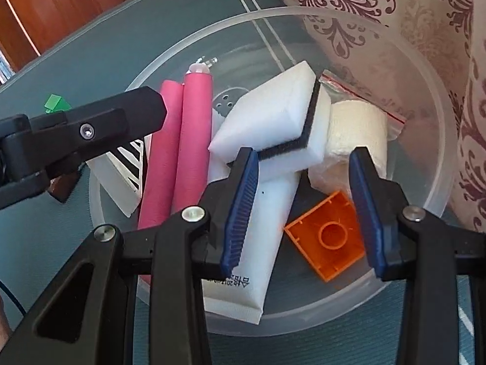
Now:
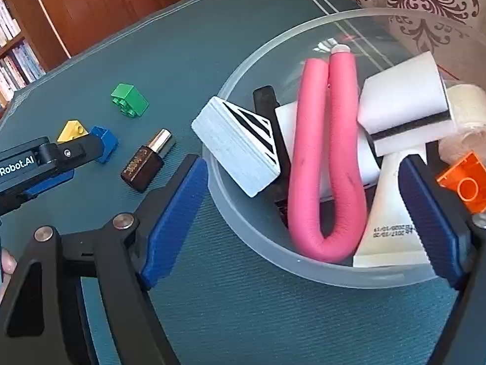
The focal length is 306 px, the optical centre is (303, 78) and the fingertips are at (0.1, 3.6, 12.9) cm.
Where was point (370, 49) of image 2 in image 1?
[281, 53]
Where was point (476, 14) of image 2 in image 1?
[392, 10]
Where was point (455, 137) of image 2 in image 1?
[320, 168]
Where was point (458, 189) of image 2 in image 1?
[319, 236]
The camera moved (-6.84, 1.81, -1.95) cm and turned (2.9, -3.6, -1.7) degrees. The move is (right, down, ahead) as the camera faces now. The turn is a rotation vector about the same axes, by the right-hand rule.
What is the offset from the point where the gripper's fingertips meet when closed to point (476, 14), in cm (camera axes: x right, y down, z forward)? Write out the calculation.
Match in image 1: (392, 10)
Lens distortion: too large to triangulate
Estimated depth: about 22.2 cm
Right of the camera: about 14.5 cm
Down from the camera: about -5.3 cm
From the fingertips = (right, down, depth) - fingertips = (14.5, -5.3, 22.2) - (0.1, 3.6, 12.9) = (14.4, -8.9, 9.3) cm
Between the fingers? no
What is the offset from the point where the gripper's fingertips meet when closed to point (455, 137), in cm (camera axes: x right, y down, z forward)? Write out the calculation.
Match in image 1: (320, 168)
Lens distortion: too large to triangulate
Estimated depth: about 14.8 cm
Right of the camera: about 8.2 cm
Down from the camera: about 3.2 cm
From the fingertips = (right, down, depth) - fingertips = (8.2, 3.2, 14.8) - (0.1, 3.6, 12.9) = (8.1, -0.4, 1.9) cm
Between the fingers? no
